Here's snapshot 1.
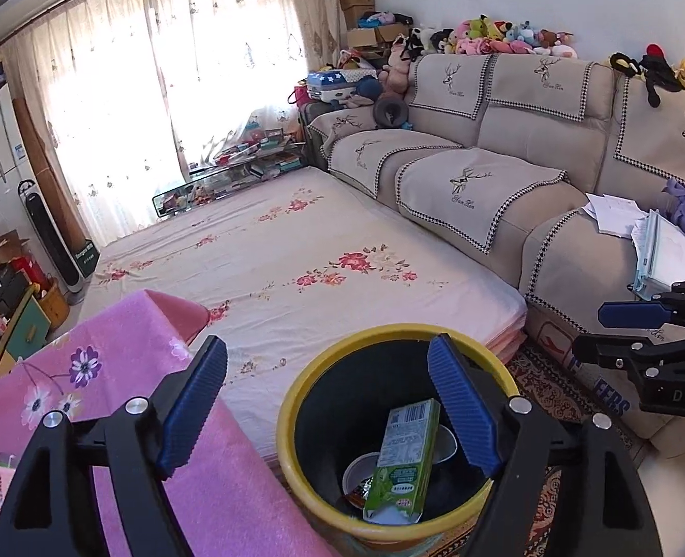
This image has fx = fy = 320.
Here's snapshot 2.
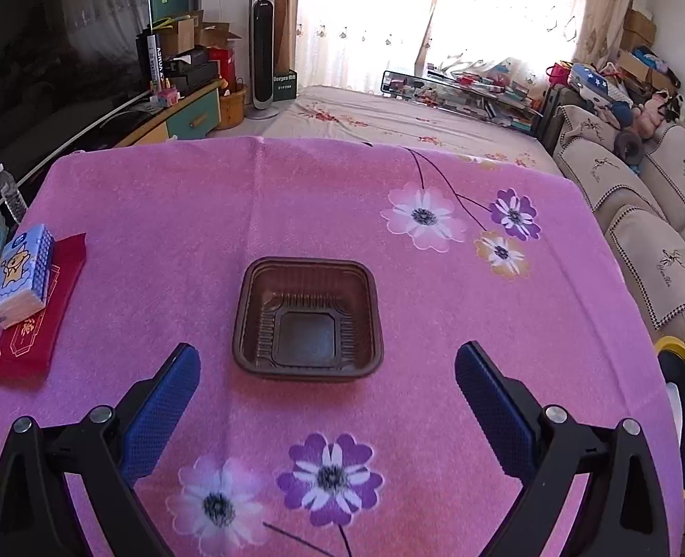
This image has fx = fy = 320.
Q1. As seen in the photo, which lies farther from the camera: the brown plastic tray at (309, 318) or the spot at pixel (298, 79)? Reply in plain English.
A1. The spot at pixel (298, 79) is the more distant one.

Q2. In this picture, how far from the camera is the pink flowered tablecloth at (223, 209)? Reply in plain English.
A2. Maybe 0.22 metres.

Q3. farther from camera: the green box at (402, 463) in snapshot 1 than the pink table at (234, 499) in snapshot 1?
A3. yes

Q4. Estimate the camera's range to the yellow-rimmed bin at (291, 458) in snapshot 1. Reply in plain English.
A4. It's 0.25 metres away.

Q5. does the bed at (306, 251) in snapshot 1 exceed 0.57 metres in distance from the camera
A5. yes

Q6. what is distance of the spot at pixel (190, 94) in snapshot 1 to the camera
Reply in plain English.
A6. Around 2.03 metres.

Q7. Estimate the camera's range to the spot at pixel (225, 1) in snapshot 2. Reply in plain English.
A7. I'd say 1.38 metres.

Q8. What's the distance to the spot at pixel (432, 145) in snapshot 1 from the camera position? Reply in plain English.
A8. Estimated at 1.55 metres.

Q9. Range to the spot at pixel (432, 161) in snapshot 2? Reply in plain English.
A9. It's 0.27 metres away.

